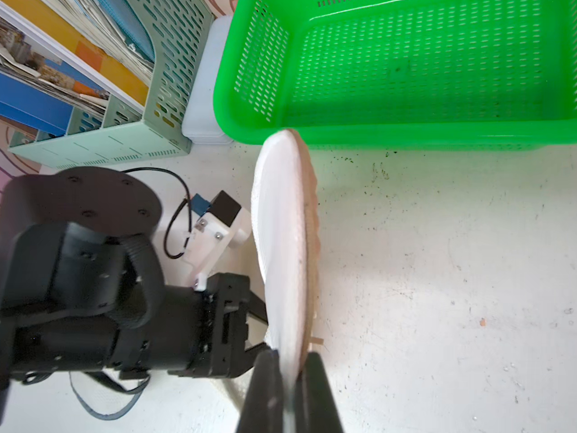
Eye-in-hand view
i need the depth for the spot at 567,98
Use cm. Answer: 27.6 centimetres
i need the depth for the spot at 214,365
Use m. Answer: 0.241 metres
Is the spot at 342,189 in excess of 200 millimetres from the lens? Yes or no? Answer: yes
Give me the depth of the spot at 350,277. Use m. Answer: 0.328 metres
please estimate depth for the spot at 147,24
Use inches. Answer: 15.8 inches
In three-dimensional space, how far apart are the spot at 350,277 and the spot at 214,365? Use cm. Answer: 15.8 centimetres
